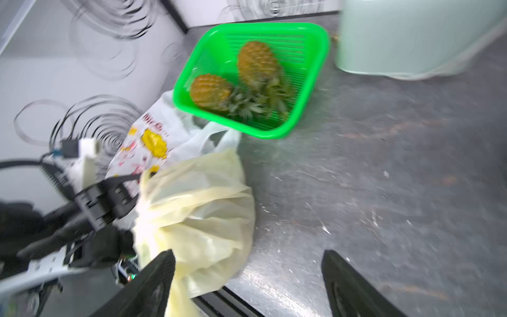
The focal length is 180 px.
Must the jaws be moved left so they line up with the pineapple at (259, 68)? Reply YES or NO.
NO
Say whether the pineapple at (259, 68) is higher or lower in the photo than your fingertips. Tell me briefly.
The pineapple at (259, 68) is higher in the photo.
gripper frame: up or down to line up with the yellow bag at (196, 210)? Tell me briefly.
It's down in the gripper's frame.
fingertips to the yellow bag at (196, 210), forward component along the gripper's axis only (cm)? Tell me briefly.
12.1 centimeters from the fingertips.
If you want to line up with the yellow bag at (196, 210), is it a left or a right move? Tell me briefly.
Left for the yellow bag at (196, 210).
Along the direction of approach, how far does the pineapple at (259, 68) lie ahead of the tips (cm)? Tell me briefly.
38.7 centimeters from the fingertips.
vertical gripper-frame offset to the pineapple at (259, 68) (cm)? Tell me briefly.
About 7.7 centimeters up.
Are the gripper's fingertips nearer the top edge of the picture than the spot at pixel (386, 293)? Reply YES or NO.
YES.
